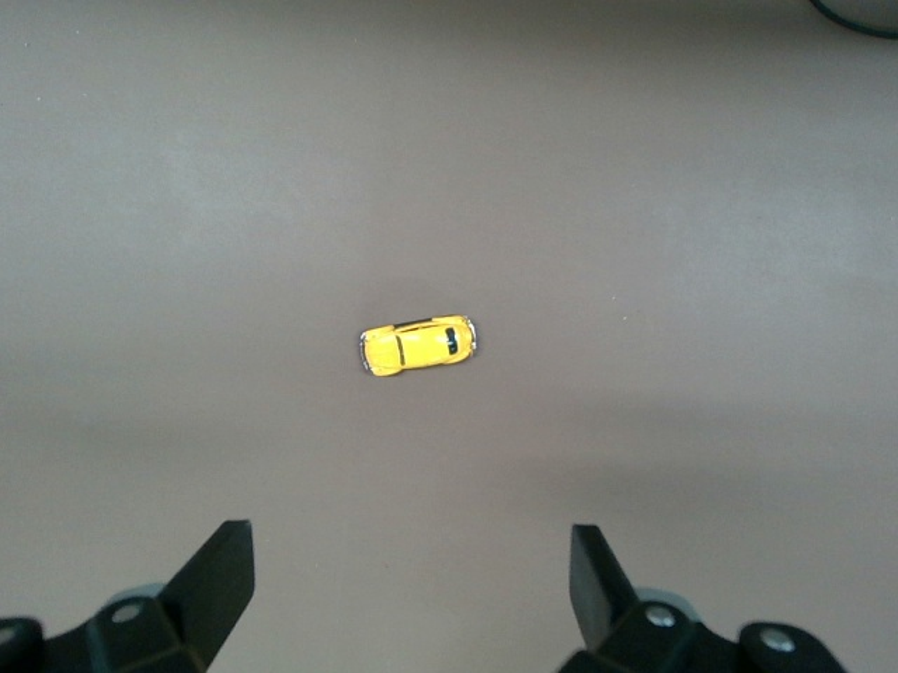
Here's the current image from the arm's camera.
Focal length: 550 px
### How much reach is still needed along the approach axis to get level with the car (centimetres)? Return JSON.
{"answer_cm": 35.2}

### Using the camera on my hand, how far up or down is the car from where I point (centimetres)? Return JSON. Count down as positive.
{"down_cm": -1.1}

